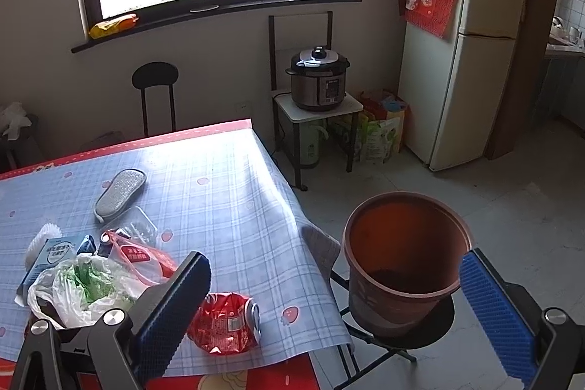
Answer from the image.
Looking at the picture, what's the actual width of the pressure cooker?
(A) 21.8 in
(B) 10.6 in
(B) 10.6 in
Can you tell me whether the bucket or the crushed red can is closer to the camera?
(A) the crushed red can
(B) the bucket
(A) the crushed red can
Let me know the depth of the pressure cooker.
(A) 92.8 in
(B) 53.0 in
(B) 53.0 in
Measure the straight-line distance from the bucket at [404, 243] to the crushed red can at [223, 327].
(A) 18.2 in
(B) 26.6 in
(A) 18.2 in
